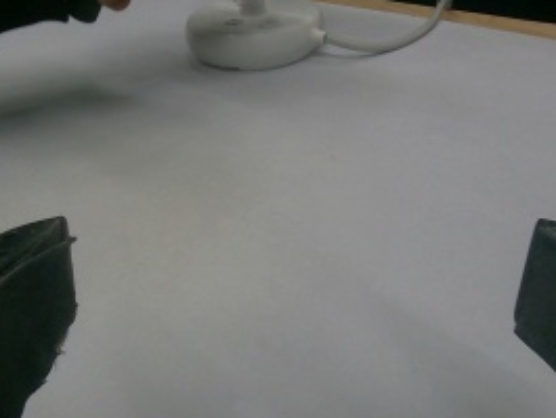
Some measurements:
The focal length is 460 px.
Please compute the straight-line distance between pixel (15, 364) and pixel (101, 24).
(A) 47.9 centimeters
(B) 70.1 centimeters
(A)

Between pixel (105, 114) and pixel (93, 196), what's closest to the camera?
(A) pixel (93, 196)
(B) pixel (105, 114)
(A)

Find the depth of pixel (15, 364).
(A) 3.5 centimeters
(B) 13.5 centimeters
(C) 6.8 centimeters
(C)

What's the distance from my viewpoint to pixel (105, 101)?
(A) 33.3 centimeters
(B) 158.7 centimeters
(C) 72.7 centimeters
(A)

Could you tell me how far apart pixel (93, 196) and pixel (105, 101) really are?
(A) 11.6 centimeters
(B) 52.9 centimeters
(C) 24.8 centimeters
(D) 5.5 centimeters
(A)

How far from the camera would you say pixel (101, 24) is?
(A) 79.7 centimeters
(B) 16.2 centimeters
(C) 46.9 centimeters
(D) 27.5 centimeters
(C)

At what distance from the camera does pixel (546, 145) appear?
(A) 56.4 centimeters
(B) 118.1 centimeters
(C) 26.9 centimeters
(C)

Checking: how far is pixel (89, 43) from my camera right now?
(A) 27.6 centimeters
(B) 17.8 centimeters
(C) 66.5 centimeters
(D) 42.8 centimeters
(D)

